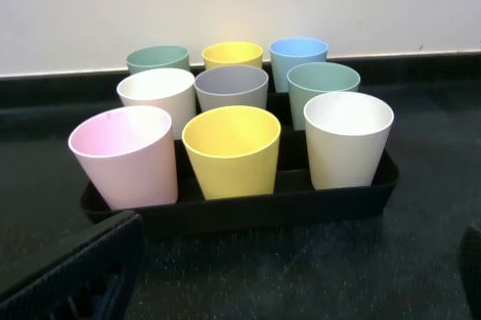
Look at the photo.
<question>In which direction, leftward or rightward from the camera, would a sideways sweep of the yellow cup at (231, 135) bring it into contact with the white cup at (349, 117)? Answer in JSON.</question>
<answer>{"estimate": "rightward"}</answer>
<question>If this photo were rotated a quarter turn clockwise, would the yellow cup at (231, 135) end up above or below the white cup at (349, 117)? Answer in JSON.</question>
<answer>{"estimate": "above"}</answer>
